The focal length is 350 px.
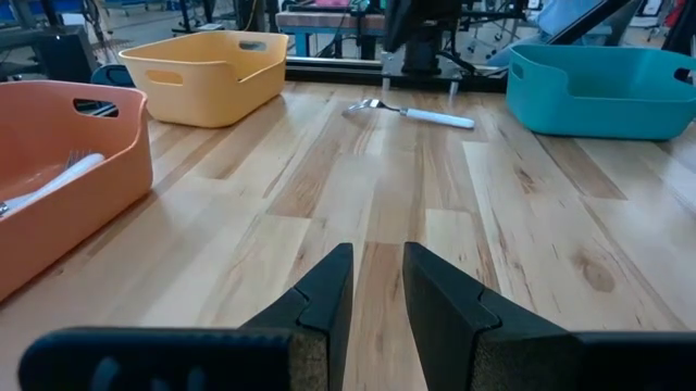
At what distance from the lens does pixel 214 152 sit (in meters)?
0.369

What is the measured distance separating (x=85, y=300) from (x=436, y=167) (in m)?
0.294

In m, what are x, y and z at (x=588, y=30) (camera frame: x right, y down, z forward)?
(0.345, -0.242, 0.503)

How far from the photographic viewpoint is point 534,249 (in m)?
0.248

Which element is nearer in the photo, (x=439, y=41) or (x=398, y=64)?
(x=439, y=41)

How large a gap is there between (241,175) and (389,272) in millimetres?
177

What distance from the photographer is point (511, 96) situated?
45.4 cm

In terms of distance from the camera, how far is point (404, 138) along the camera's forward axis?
1.333 ft

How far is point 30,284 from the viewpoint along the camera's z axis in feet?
0.698

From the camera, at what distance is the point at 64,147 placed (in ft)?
1.038

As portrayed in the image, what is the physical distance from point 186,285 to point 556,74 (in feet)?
1.313

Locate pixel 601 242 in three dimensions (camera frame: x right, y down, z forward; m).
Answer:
(0.183, 0.032, 0.254)

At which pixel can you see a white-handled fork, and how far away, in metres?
[419,114], 0.449 metres

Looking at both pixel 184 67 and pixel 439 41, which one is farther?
pixel 439 41

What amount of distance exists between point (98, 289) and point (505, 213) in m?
0.291

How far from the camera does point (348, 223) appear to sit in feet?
0.887

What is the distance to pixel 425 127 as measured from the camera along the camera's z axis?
43.5cm
